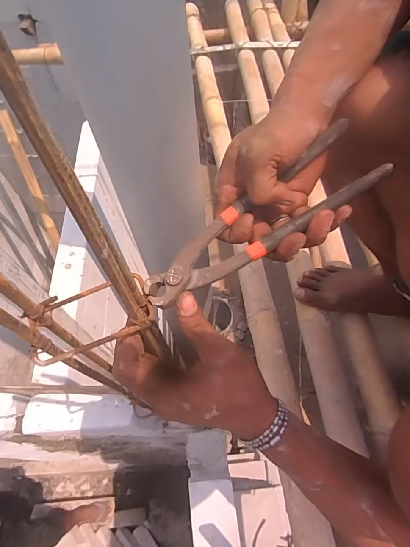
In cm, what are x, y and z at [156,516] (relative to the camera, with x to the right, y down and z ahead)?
(-30.3, 149.1, 216.2)

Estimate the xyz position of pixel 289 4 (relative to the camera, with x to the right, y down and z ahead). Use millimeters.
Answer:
(323, -1036, 1261)

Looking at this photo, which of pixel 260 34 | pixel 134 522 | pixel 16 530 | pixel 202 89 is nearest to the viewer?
pixel 202 89

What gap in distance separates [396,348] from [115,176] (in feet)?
1.996

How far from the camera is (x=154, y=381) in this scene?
0.266m

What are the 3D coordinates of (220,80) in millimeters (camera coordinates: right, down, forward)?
(51, -661, 1128)

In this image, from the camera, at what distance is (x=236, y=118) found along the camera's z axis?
3.070ft

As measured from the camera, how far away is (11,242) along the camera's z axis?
7.740 ft

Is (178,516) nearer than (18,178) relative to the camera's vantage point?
Yes

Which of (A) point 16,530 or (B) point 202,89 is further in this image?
(A) point 16,530

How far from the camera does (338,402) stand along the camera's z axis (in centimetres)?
55.9

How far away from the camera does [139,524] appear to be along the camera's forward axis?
7.079 feet

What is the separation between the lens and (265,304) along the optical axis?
2.160 feet

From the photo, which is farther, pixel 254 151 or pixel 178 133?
pixel 178 133

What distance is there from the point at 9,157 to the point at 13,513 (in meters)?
2.093

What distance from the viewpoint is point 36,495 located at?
7.433 feet

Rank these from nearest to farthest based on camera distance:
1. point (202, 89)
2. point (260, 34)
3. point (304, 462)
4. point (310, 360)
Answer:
1. point (304, 462)
2. point (310, 360)
3. point (202, 89)
4. point (260, 34)

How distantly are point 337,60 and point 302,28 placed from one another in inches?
43.77

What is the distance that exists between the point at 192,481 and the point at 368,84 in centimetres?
63.2

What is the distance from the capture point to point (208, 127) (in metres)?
0.908

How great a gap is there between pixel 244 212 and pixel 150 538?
2.555 meters

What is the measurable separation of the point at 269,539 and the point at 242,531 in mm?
100

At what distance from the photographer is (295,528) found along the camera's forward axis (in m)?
0.501
